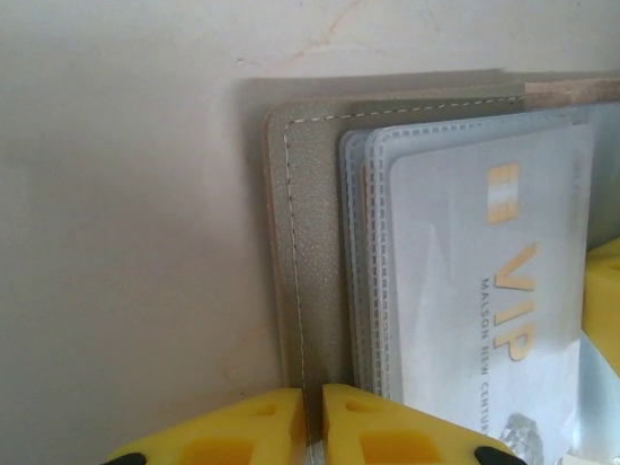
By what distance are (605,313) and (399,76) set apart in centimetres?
7.1

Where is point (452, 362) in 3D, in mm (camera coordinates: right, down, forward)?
(29, 27, 92)

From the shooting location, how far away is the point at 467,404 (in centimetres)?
9.5

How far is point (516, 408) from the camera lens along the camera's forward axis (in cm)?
10.1

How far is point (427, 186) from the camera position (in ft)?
0.27

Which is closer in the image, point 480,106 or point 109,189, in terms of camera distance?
point 109,189

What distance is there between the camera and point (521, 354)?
0.10m

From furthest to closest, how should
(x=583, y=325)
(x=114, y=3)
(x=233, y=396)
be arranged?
(x=583, y=325)
(x=233, y=396)
(x=114, y=3)

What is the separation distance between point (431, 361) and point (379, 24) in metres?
0.07

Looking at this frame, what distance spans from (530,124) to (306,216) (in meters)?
0.05

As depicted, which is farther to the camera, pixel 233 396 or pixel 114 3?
pixel 233 396

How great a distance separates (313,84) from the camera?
7.9 cm

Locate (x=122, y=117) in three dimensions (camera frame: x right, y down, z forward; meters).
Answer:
(-0.029, -0.018, 0.068)

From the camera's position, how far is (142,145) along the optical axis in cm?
7.0

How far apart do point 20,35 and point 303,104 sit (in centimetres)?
4.3

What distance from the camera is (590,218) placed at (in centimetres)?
10.9

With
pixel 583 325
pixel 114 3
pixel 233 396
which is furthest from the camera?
pixel 583 325

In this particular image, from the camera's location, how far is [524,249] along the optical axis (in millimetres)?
93

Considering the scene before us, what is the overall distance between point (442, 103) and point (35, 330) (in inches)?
3.26

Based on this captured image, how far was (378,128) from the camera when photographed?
8.4cm

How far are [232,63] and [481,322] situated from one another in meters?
0.07

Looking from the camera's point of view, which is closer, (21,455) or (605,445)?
(21,455)

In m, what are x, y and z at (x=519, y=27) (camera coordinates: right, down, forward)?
(0.044, -0.043, 0.094)
